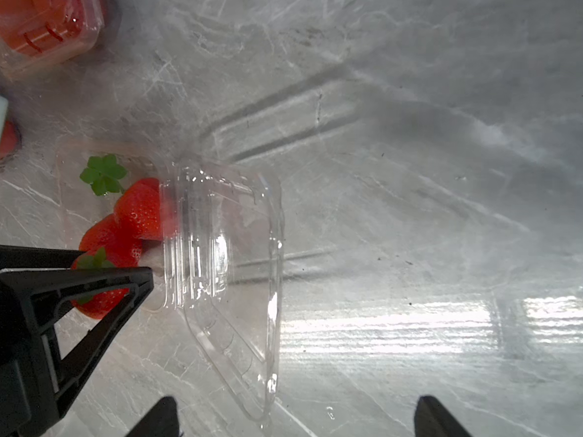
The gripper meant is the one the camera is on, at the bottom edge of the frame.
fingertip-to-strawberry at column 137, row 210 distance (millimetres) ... 171
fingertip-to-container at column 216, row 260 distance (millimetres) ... 148
